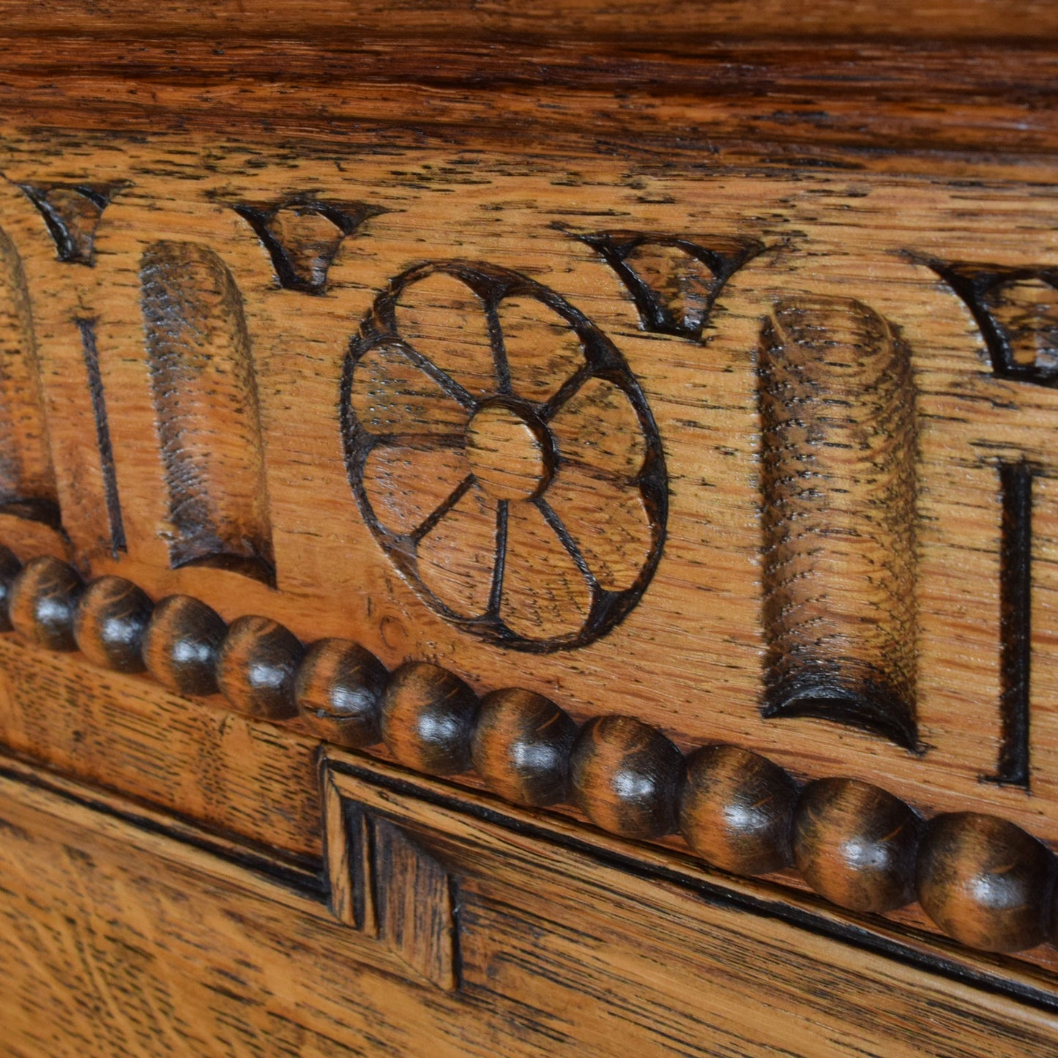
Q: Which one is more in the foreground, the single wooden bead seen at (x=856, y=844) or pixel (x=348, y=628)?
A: The single wooden bead seen at (x=856, y=844).
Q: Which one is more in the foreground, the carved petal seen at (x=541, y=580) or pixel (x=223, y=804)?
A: The carved petal seen at (x=541, y=580).
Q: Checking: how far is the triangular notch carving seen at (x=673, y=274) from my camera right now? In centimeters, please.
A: 18.4 cm.
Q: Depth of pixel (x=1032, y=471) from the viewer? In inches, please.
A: 6.7 in.
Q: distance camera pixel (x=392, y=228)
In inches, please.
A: 7.8 in.
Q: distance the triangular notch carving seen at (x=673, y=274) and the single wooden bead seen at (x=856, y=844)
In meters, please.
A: 0.055 m.
